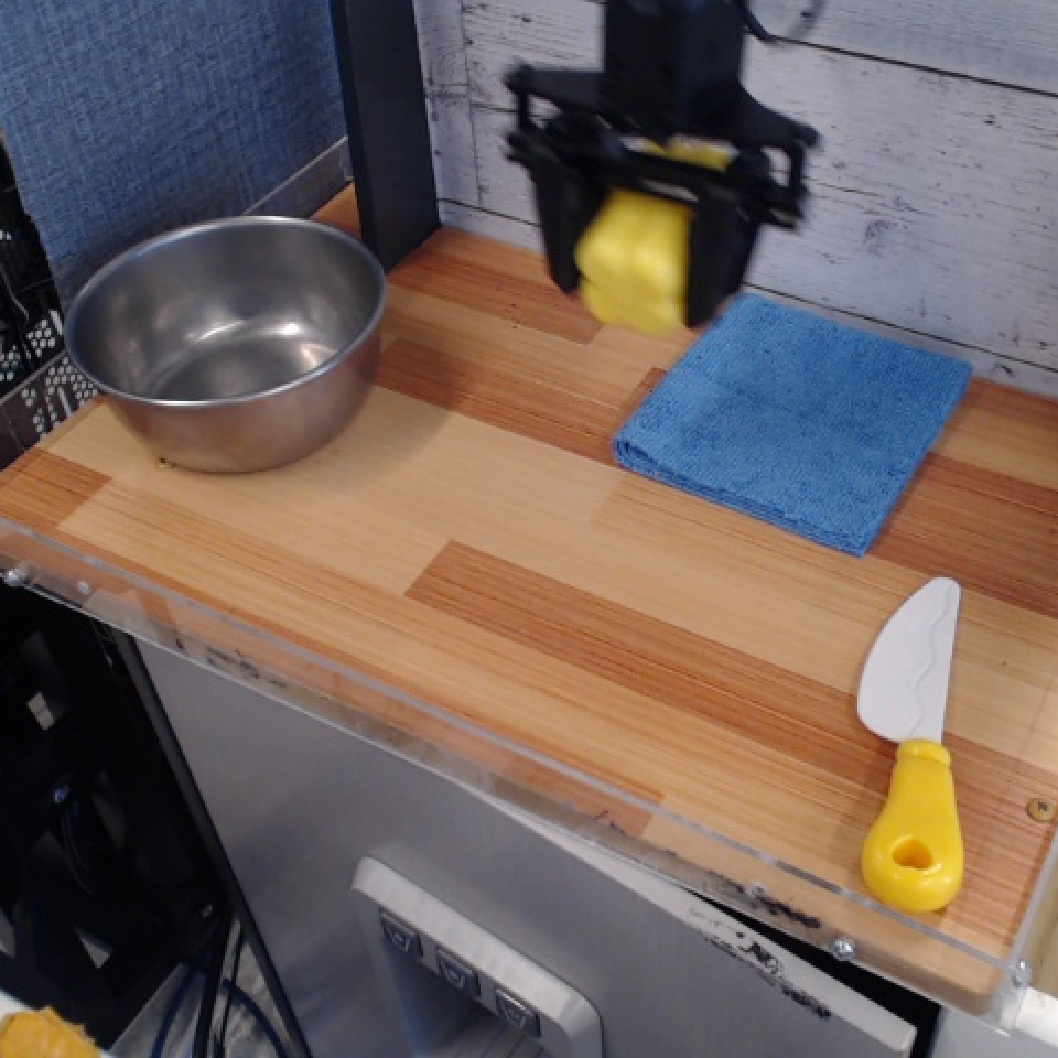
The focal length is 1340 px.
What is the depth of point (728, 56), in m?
0.409
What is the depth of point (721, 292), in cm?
42.2
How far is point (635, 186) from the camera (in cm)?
42.2
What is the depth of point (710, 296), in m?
0.424
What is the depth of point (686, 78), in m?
0.386
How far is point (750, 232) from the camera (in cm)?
41.3
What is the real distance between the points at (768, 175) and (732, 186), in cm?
1.8
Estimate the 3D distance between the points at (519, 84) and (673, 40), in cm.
6.0
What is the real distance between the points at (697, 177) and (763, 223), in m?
0.025
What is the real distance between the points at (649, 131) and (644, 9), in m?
0.035
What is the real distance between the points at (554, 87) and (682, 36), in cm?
5.3
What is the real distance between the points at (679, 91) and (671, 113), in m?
0.008
